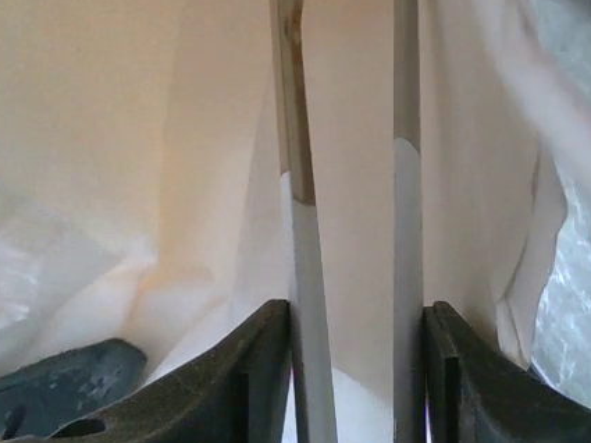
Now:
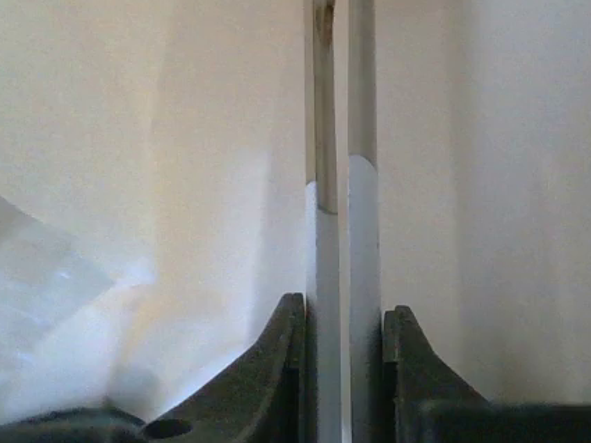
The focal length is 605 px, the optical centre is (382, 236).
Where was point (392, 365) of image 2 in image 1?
on the gripper
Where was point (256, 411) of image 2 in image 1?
on the gripper
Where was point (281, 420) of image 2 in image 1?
on the gripper
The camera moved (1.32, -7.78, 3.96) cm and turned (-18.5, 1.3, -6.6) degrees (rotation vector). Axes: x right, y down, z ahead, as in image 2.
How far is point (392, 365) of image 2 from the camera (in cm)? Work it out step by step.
Same point in image 1: it moves with the camera, so can't triangulate
Estimated depth ≈ 10.3 cm
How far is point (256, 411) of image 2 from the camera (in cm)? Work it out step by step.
Same point in image 1: it moves with the camera, so can't triangulate
Estimated depth ≈ 8.1 cm
